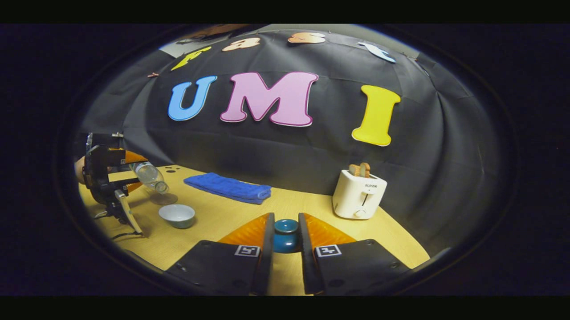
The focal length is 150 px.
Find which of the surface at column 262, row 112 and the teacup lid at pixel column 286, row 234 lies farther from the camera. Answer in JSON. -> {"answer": "surface at column 262, row 112"}
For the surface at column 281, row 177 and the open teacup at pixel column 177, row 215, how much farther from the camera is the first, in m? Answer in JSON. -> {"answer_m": 0.352}
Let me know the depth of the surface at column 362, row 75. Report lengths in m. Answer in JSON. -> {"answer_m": 0.444}
